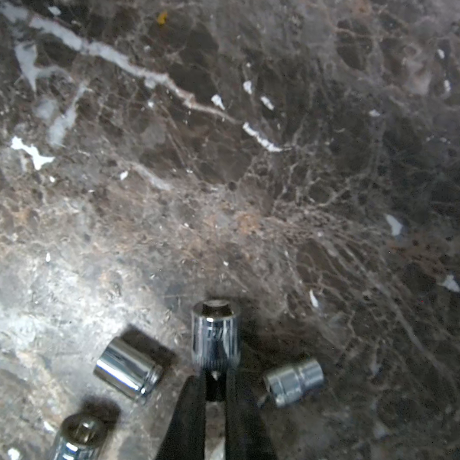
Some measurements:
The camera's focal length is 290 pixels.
Q: Find: distance between gripper tips and the stubby chrome steel socket at (289, 380). In centimeters, please. A rough figure will do.
A: Approx. 3 cm.
